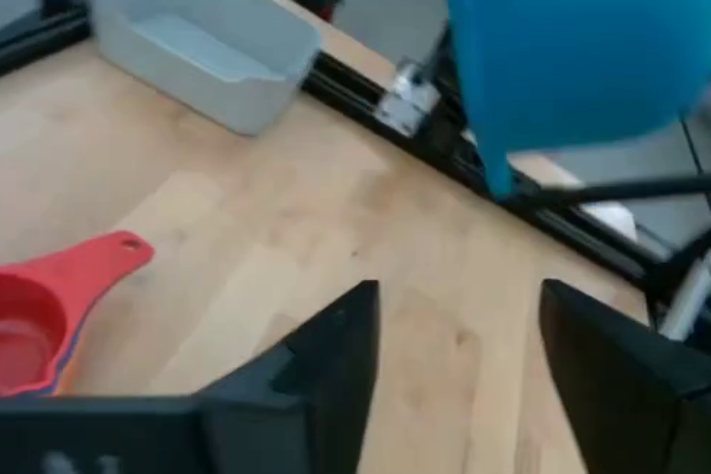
0.02m forward along the gripper axis — would that still leave it short of the point at pixel (587, 47)? Answer yes or no. Answer: yes
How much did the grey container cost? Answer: I can't tell its price from a photo.
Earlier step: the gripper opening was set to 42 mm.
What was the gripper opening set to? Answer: 42 mm
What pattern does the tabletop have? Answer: Light wood grain in planks.
Break down the path from the hand to the red cup at pixel (19, 323) into its three gripper-frame parts. Answer: Head 0.243m left, 0.091m down and 0.140m forward.
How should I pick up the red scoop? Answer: Grip it by its handle.
need to line the fingers up with the point at pixel (587, 47), which way, left or right? Answer: Looks like right.
